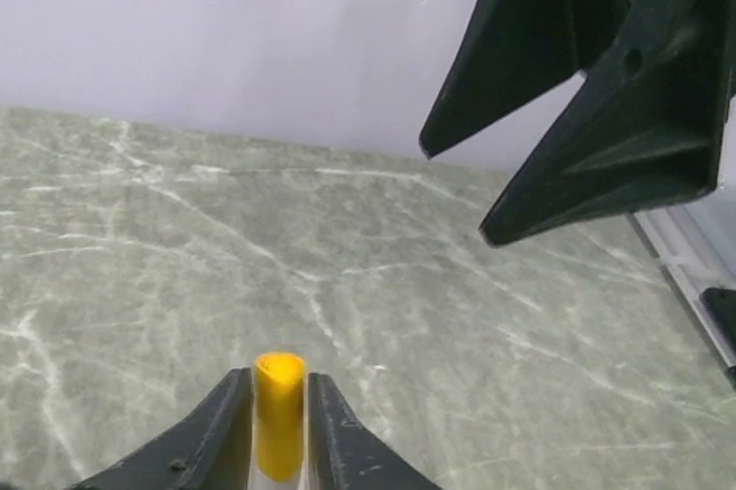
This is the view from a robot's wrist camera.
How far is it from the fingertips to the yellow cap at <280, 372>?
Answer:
1.0 cm.
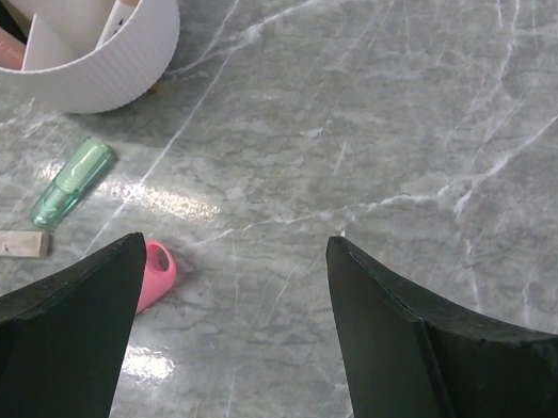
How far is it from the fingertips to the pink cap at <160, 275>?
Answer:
15.7 cm.
